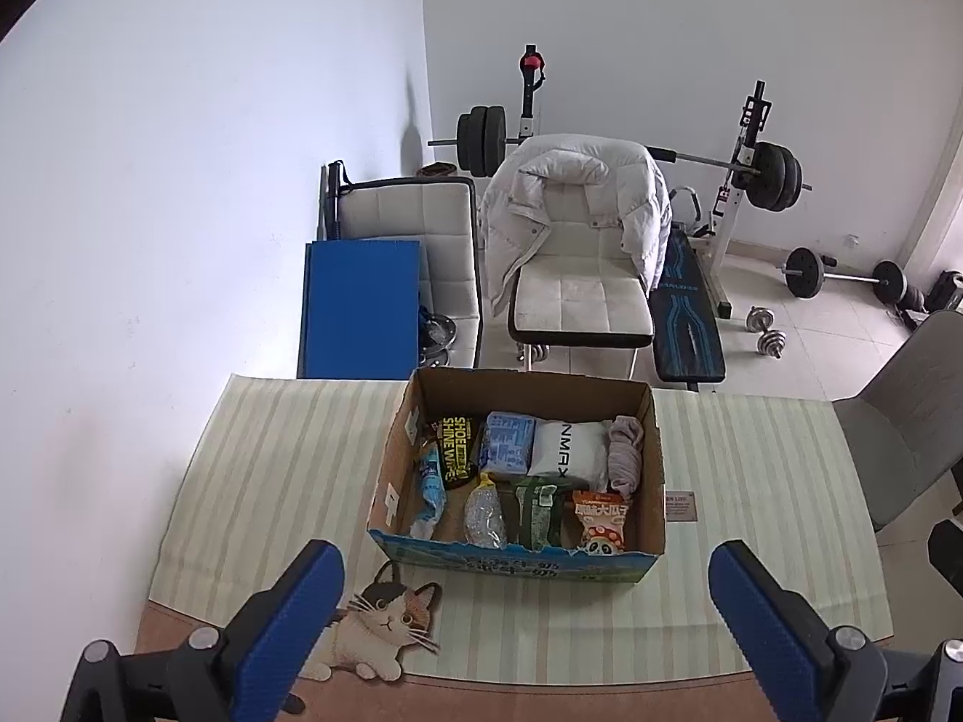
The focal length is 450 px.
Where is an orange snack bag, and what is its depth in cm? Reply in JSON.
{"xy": [599, 521], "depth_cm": 55.0}
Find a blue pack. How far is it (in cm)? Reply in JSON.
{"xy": [508, 439], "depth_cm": 62.1}
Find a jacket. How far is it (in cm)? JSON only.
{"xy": [640, 200], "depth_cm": 127.6}
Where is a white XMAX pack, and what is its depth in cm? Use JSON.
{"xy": [566, 450], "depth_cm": 59.0}
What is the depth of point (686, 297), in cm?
177.1
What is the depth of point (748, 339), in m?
1.874
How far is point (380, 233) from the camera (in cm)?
108.9
